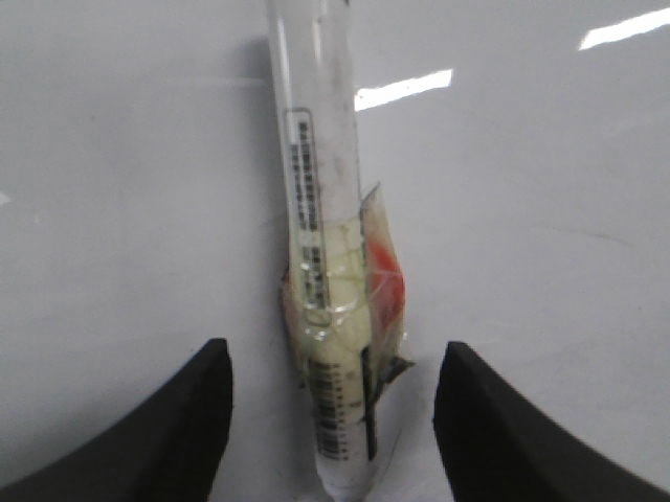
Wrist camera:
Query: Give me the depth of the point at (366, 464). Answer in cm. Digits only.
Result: 11.8
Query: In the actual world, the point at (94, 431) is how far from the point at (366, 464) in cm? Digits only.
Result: 6.8
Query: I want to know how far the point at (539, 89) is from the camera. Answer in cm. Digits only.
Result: 13.0
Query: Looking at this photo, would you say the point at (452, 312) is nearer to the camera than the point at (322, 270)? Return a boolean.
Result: false
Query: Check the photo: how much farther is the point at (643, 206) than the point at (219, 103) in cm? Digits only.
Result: 2.3
